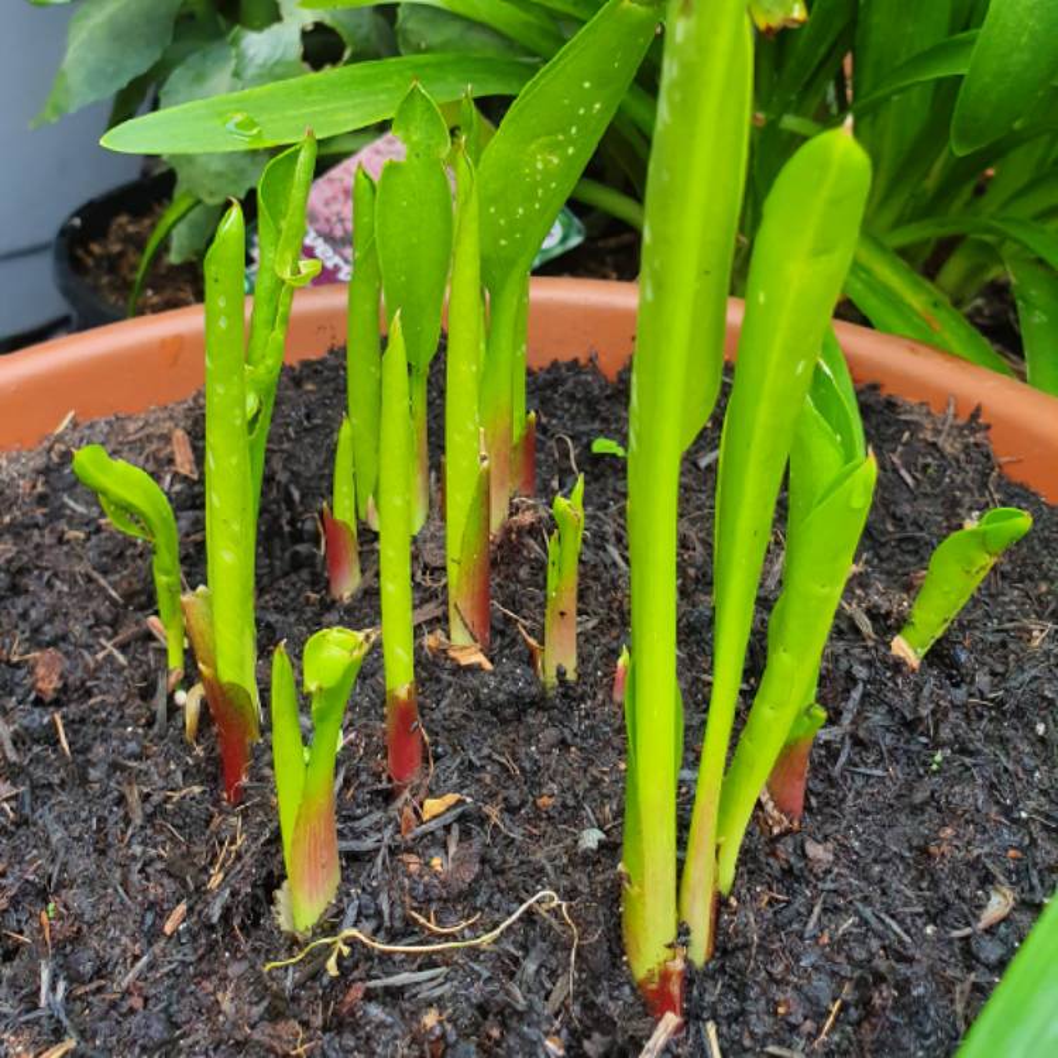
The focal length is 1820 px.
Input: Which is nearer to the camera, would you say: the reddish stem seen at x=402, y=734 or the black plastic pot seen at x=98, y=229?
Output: The reddish stem
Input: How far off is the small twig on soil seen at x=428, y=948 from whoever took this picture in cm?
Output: Approximately 46.5 centimeters
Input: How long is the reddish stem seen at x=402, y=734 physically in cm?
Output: Approximately 2.7 centimeters
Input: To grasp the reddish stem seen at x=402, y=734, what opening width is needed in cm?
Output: Approximately 1.0 centimeters
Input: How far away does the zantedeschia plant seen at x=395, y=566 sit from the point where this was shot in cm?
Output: Approximately 45.7 centimeters
